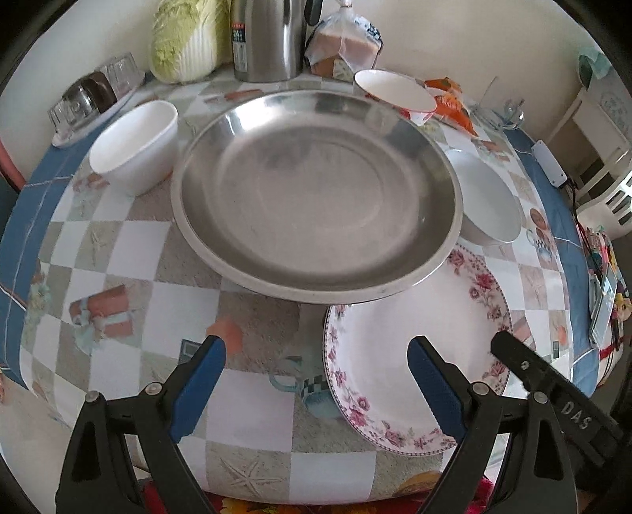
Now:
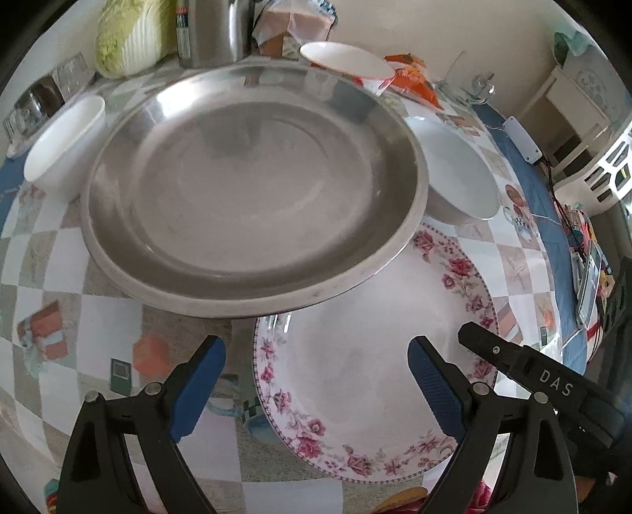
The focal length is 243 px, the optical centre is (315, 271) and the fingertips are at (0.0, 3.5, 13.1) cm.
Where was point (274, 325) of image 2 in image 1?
[339, 316]
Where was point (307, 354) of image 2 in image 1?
[360, 343]
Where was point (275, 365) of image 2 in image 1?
[336, 349]
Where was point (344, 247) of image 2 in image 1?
[395, 261]
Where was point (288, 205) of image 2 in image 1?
[352, 222]
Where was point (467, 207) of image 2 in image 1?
[493, 231]
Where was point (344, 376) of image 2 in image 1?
[387, 364]
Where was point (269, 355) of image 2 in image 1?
[334, 340]
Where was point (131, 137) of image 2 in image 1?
[215, 145]
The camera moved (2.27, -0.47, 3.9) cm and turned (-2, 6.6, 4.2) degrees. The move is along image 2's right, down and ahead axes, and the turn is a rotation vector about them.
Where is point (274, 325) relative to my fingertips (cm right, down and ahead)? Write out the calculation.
Same point in image 1: (339, 316)
Lens distortion: small
Without the rotation = (339, 316) rotated by (2, -6.6, -4.2) degrees = (314, 306)
Shift in x = 314 - 274 = 40 px
Pixels from centre = 314 - 315 = -1 px
Depth = (focal length * move right - pixels from centre * move ahead) / shift = (243 * 2.27 - (-1) * 3.9) / 40 = (551.61 - (-3.9)) / 40 = 555.51 / 40 = 13.9 cm
Right of the camera = (x - centre x) * depth / focal length = (274 - 315) * 13.9 / 243 = -2.3 cm
Down from the camera = (y - centre y) * depth / focal length = (325 - 271) * 13.9 / 243 = 3.1 cm
From the fingertips = (right, down, depth) - fingertips = (-2.3, 3.1, 13.9) - (0.0, 3.5, 13.1) = (-2.3, -0.4, 0.8) cm
Is that point where the fingertips would close? maybe
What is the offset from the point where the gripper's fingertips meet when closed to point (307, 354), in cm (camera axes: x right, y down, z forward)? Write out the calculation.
Same point in image 1: (360, 343)
Lens distortion: too large to triangulate
Depth by eye ≈ 14.4 cm
Right of the camera ≈ -0.5 cm
Down from the camera ≈ 5.1 cm
From the fingertips = (right, down, depth) - fingertips = (-0.5, 5.1, 14.4) - (0.0, 3.5, 13.1) = (-0.5, 1.6, 1.3) cm
Is that point where the fingertips would close? no
